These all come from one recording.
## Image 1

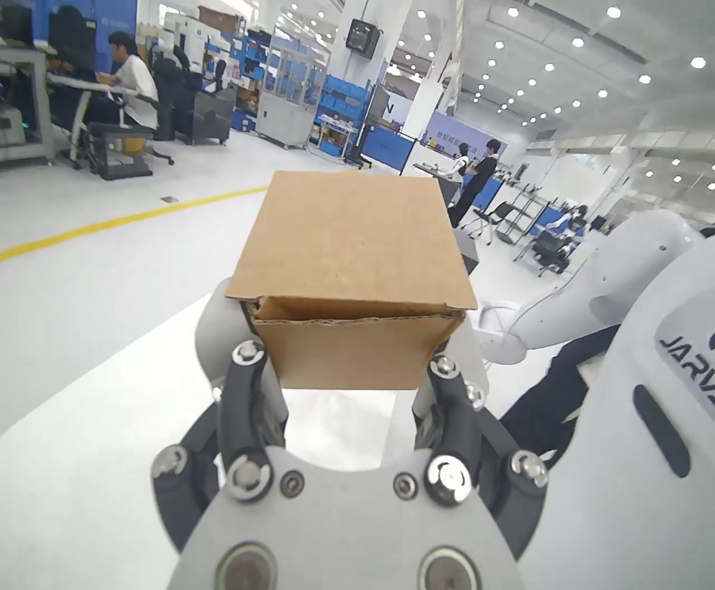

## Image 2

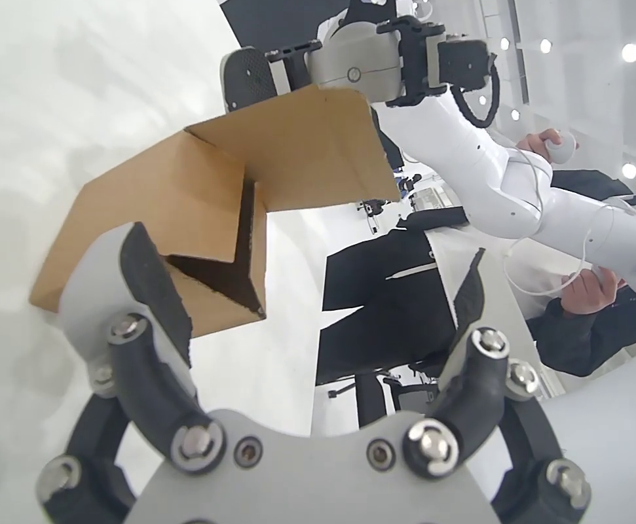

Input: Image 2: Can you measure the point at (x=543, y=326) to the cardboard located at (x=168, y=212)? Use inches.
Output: 31.2 inches or so.
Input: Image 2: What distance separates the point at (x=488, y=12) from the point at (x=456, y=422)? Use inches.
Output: Best guess: 289.7 inches.
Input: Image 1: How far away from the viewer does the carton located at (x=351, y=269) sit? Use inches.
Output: Roughly 3.8 inches from the viewpoint.
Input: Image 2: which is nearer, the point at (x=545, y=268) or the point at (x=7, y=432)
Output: That's the point at (x=7, y=432).
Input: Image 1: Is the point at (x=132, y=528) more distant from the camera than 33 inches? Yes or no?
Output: No
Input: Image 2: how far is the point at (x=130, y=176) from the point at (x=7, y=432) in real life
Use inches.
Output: 4.9 inches or so.
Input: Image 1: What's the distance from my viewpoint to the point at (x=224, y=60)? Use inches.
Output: Its depth is about 150.8 inches.
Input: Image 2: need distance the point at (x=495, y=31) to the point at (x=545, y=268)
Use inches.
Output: Straight line: 260.6 inches.
